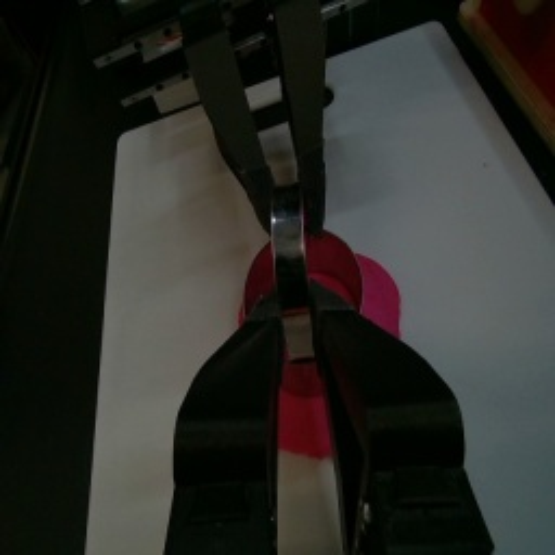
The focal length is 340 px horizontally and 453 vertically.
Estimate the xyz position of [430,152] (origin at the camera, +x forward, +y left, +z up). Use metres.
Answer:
(0.259, -0.118, 0.072)

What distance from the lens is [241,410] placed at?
0.245 feet

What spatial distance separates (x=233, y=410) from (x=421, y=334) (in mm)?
169

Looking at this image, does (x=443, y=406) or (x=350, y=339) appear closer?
(x=443, y=406)

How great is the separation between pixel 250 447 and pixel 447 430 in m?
0.041

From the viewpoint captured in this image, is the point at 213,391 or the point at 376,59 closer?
the point at 213,391

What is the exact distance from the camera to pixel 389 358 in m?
0.090

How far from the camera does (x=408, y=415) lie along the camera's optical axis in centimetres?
7.2

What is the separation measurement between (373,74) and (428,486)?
286 mm

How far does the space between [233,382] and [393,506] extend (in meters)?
0.041

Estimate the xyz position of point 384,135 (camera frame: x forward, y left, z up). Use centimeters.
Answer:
(27.2, -8.6, 8.6)

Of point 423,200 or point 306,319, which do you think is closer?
point 306,319

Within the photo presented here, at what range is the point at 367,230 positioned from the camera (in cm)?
24.3

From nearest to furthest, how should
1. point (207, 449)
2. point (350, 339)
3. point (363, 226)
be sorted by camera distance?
point (207, 449), point (350, 339), point (363, 226)

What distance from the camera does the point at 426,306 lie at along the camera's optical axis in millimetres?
217

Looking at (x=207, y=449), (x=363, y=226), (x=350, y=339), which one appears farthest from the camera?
(x=363, y=226)

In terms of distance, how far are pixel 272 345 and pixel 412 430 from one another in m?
0.045

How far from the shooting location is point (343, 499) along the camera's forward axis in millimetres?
102

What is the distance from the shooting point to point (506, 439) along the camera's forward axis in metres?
0.184

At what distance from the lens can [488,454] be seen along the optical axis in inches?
7.19

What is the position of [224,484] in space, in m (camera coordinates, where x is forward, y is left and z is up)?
(0.070, 0.011, -0.032)

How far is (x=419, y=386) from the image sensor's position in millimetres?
78

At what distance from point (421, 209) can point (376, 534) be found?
0.673ft
